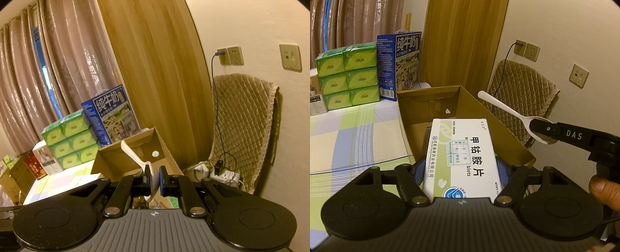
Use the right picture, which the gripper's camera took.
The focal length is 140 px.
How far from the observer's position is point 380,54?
0.444 meters

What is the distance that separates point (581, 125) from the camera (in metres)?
0.519

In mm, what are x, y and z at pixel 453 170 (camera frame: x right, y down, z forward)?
(-8, 41, 120)

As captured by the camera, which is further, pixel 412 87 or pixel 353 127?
pixel 412 87

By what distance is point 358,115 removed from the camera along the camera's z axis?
452mm

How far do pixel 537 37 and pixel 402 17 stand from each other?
1179mm

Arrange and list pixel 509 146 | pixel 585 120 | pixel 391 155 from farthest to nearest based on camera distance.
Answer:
1. pixel 585 120
2. pixel 391 155
3. pixel 509 146

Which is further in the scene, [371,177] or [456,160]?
[456,160]

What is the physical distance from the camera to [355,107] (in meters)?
0.480

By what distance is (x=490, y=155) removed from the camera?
13.4 cm

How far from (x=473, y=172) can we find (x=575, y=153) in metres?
0.735

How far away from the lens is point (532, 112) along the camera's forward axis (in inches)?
26.56

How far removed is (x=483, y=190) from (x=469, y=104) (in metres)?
0.356

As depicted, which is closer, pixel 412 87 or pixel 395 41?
pixel 395 41

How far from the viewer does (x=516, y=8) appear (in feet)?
2.077

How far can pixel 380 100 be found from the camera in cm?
55.0

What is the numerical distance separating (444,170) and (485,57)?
888 mm

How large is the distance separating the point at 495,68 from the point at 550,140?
85.4 centimetres

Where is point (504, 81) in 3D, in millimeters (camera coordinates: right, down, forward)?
(249, -244, 803)

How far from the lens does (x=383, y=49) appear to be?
43.0 centimetres

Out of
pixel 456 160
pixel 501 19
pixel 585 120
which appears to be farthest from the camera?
pixel 501 19

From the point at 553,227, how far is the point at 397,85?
61.6 centimetres

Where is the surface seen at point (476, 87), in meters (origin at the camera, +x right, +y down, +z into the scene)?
(0.100, -0.248, 0.989)
